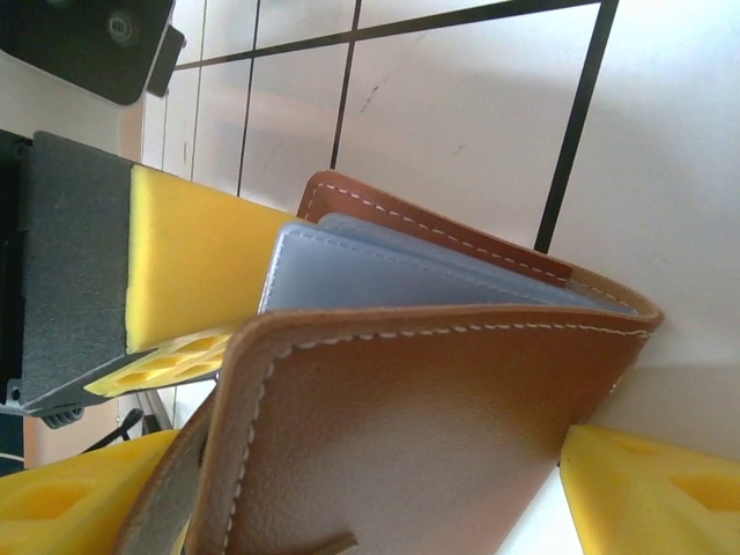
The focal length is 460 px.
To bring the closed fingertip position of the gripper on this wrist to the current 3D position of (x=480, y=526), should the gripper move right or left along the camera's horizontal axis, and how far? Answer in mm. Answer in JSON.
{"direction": "right", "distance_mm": 22}

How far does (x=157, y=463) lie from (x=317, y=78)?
164mm

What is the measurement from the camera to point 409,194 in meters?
0.145

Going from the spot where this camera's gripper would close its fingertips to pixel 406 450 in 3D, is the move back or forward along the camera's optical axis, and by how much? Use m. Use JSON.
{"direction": "back", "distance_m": 0.026}

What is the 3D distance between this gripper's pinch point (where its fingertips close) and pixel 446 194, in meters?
0.074

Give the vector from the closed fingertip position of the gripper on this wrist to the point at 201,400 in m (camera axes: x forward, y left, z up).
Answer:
(0.237, 0.124, -0.051)

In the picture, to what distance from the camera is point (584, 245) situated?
99 millimetres

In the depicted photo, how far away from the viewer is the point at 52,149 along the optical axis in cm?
9.3

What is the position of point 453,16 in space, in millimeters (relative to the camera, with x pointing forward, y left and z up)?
(129, -24, 76)

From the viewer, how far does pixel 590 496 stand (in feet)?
0.271

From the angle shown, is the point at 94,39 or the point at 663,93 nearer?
the point at 663,93

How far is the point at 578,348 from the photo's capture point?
0.246 feet

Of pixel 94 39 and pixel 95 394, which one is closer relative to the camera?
pixel 95 394

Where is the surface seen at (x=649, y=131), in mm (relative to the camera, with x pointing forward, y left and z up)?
(88, -55, 30)

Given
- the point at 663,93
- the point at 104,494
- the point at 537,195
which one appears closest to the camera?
the point at 104,494

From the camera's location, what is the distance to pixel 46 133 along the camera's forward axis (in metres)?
0.094

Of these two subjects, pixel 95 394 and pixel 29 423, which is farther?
pixel 29 423

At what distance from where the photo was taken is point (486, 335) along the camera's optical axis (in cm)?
6.2

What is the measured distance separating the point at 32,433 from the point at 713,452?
75.3 cm

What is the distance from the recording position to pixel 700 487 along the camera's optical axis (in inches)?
2.75

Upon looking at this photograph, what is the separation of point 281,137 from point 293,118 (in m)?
0.014

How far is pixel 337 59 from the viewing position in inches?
7.02

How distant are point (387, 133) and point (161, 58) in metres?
0.077

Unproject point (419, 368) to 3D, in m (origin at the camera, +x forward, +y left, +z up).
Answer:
(0.059, -0.006, -0.011)

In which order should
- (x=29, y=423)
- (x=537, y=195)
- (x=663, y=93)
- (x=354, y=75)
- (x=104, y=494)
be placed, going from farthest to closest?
(x=29, y=423)
(x=354, y=75)
(x=537, y=195)
(x=663, y=93)
(x=104, y=494)

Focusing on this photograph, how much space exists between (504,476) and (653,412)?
3.2 cm

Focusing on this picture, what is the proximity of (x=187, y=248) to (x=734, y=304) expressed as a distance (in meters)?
0.097
